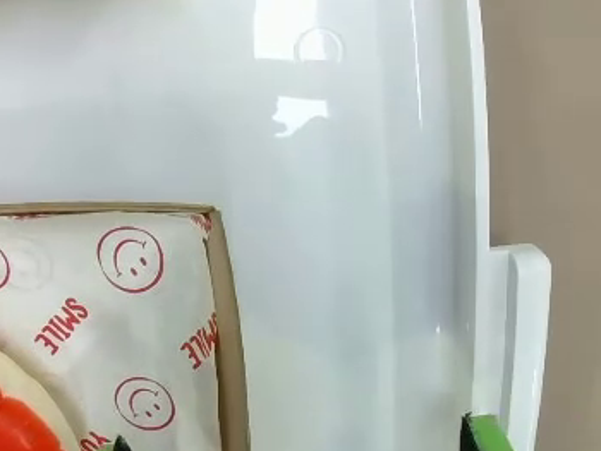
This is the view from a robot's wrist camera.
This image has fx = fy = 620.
- the cardboard box at x=232, y=343 z-depth: 16 centimeters
- 3D dist the cardboard box at x=232, y=343 to the point at x=150, y=110: 6 centimeters
- camera depth of the point at x=414, y=378: 17 centimeters
